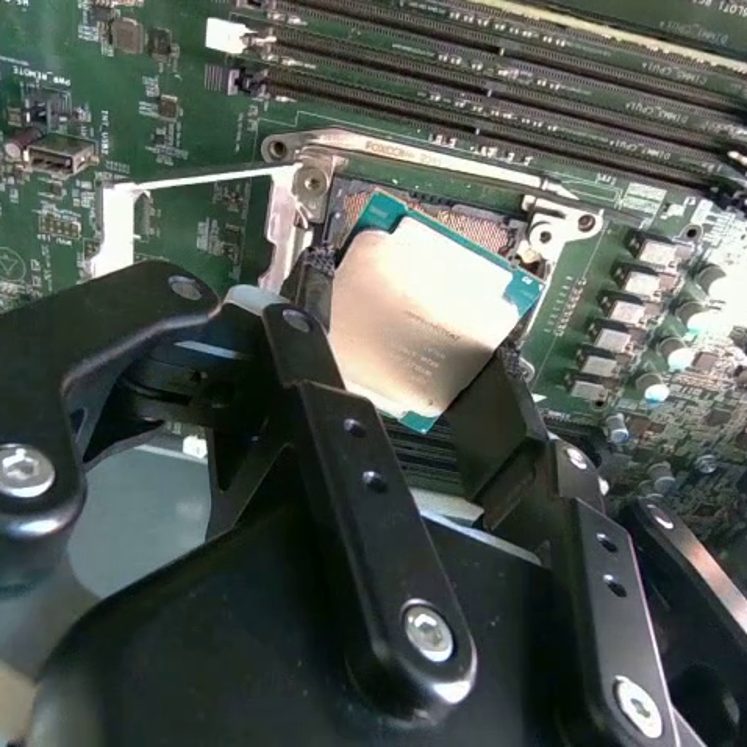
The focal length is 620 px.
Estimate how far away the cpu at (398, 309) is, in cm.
14.9
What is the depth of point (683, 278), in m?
0.192
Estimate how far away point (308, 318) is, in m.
0.118
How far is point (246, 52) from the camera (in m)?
0.154
